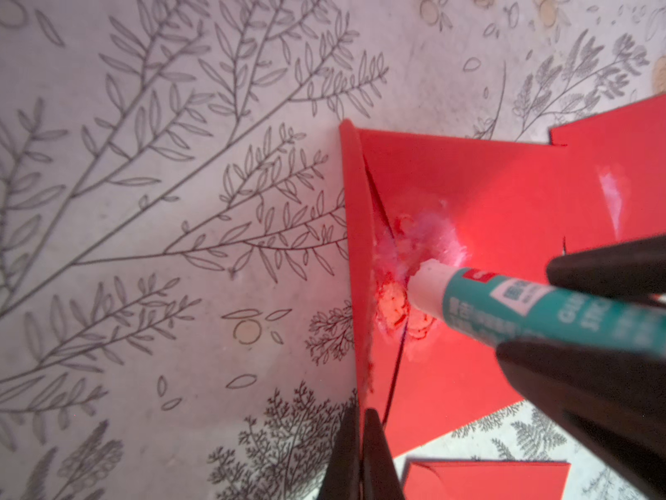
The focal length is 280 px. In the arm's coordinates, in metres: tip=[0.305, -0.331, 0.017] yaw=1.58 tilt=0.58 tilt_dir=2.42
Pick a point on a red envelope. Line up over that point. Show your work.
Red envelope: pixel (435, 480)
Where the gripper would land: (368, 417)
Offset right in the picture ≈ 0.030 m
Offset up in the picture ≈ -0.031 m
Picture right, in the arm's axes = (cos(yaw), sin(yaw)) = (cos(1.58), sin(1.58)) = (-0.009, 1.000)
Picture up, in the arm's axes = (-sin(yaw), cos(yaw)) = (-1.000, -0.009)
Move = offset right * picture right + offset up * picture up = 0.030 * (-0.009, 1.000) + (-0.031) * (-1.000, -0.009) = (0.031, 0.030) m
New position = tip + move = (0.305, -0.331) + (0.031, 0.030) = (0.336, -0.301) m
Length of the move = sqrt(0.031^2 + 0.030^2) = 0.043 m
Already lined up (within 0.02 m)? 0.043 >= 0.02, so no
